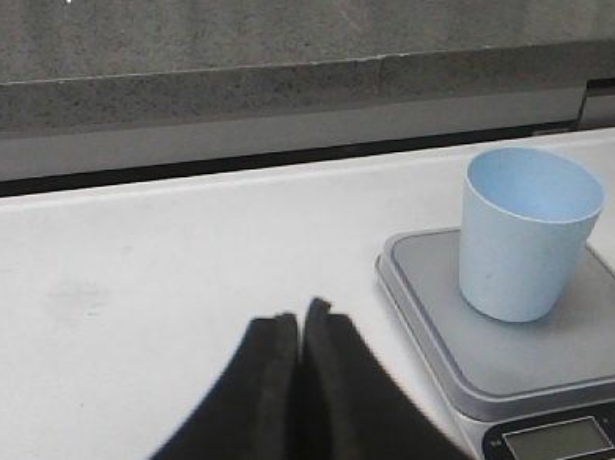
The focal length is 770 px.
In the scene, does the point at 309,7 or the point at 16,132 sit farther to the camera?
the point at 309,7

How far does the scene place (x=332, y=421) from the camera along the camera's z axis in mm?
89

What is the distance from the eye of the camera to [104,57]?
0.574m

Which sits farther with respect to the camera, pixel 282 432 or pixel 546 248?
pixel 546 248

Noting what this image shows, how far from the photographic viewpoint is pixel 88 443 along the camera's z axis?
16.29 inches

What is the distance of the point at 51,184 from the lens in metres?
0.601

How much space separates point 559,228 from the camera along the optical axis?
0.400 meters

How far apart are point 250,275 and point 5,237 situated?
17.8 centimetres

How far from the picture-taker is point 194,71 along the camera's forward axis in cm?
56.6

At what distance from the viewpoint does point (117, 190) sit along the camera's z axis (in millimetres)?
603

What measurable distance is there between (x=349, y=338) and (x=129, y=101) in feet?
1.595

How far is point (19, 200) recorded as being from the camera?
58.6 cm

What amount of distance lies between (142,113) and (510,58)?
12.15 inches

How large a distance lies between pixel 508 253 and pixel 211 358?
185 millimetres

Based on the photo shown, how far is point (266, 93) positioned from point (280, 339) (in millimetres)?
495

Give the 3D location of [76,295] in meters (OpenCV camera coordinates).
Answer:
(-0.150, 0.043, 0.504)

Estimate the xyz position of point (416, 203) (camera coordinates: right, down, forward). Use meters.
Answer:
(0.086, -0.021, 0.613)

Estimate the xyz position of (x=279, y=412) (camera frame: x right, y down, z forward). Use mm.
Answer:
(-3, 21, 92)

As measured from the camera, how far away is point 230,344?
1.570ft

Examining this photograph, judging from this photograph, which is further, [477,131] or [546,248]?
[477,131]

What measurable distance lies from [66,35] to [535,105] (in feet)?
1.359

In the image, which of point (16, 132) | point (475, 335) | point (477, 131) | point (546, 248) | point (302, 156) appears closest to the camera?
point (546, 248)

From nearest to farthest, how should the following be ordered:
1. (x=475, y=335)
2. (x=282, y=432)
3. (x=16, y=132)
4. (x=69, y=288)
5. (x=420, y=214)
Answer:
1. (x=282, y=432)
2. (x=475, y=335)
3. (x=69, y=288)
4. (x=16, y=132)
5. (x=420, y=214)
